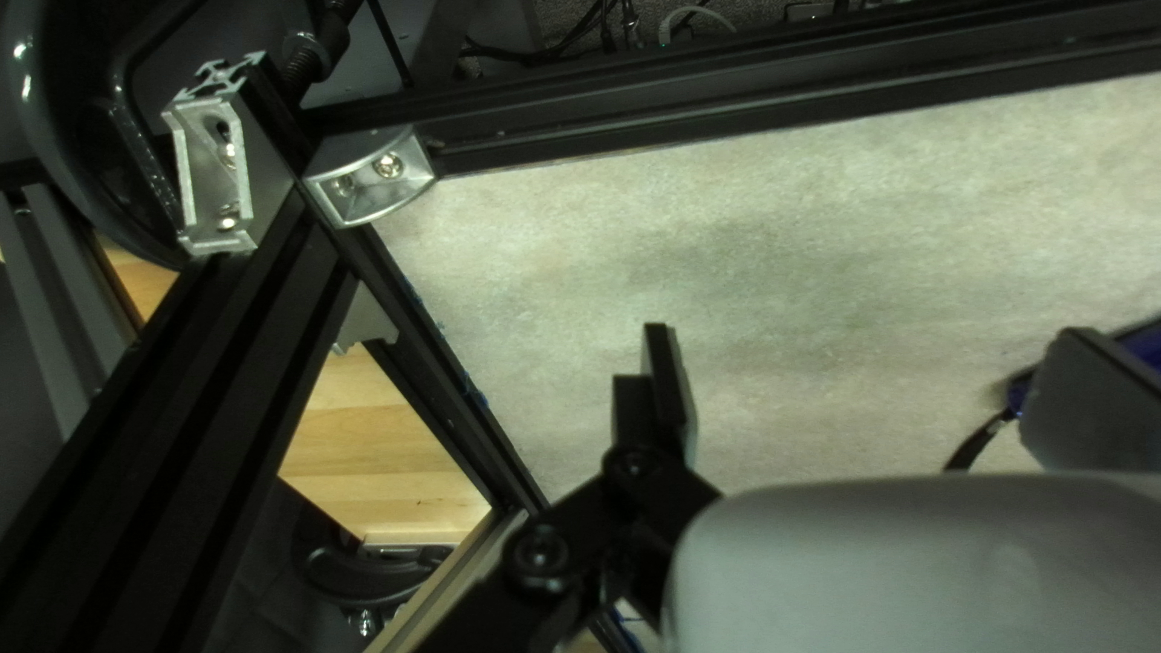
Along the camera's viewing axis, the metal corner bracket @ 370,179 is 19.6 centimetres out.
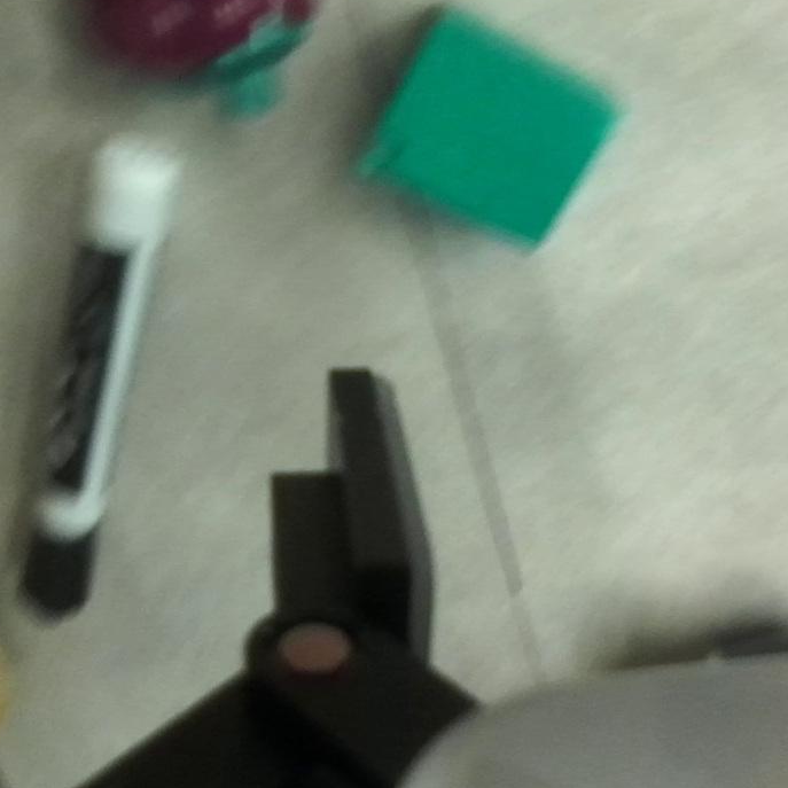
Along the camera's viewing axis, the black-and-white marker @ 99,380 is 28.4 centimetres out.
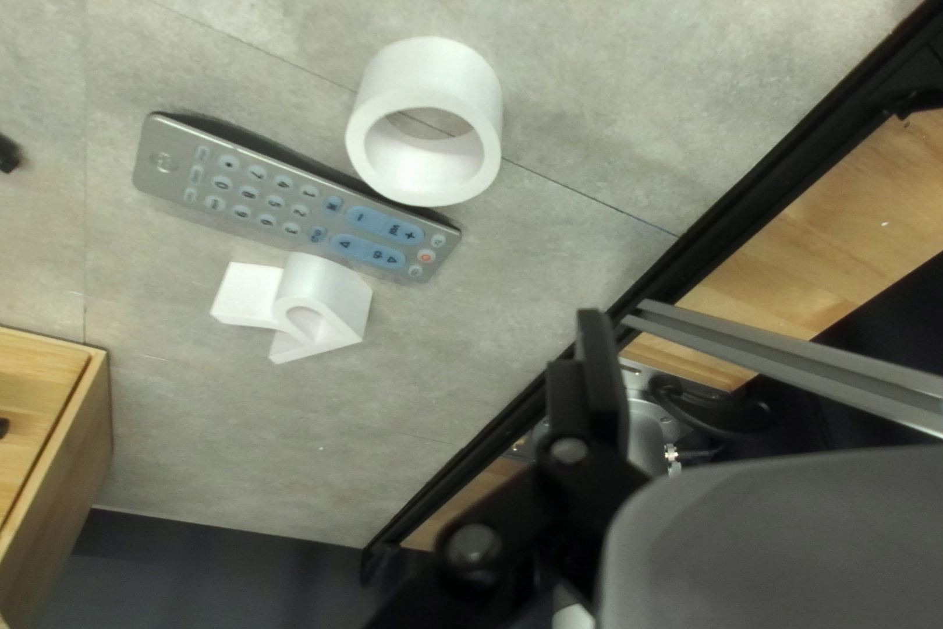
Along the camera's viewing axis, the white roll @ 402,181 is 28.8 centimetres out.
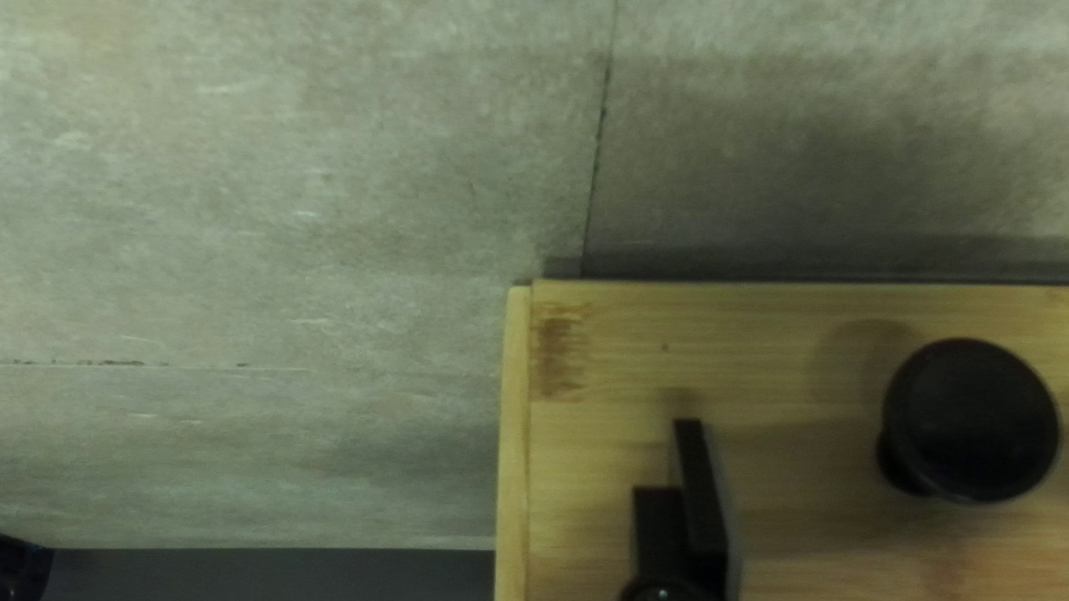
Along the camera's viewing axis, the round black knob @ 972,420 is 16.1 centimetres out.
